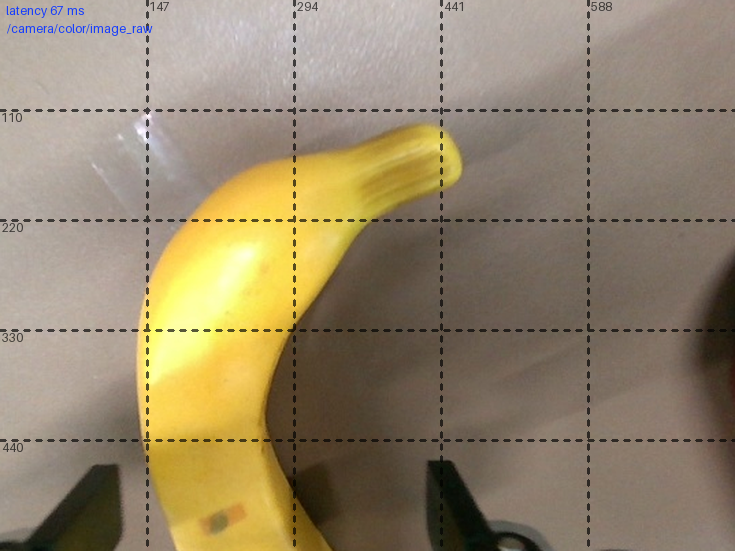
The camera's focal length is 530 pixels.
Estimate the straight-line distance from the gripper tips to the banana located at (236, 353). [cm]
about 5.9 centimeters

